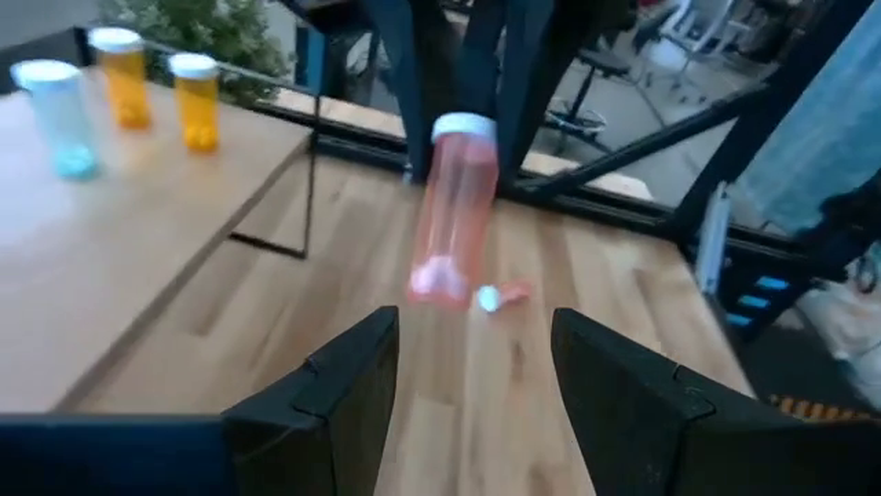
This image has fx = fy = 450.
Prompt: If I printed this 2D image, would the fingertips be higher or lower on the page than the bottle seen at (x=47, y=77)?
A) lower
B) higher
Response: A

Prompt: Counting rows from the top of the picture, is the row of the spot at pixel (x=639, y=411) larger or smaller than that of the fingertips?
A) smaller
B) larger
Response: B

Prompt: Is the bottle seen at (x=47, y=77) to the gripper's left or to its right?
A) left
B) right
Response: A

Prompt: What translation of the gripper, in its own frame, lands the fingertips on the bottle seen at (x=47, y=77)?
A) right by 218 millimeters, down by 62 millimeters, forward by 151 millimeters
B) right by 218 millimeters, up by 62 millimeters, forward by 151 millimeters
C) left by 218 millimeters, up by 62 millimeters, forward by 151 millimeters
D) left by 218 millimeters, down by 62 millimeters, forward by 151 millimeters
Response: C

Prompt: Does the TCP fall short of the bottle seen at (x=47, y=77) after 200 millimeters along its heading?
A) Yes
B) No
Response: B

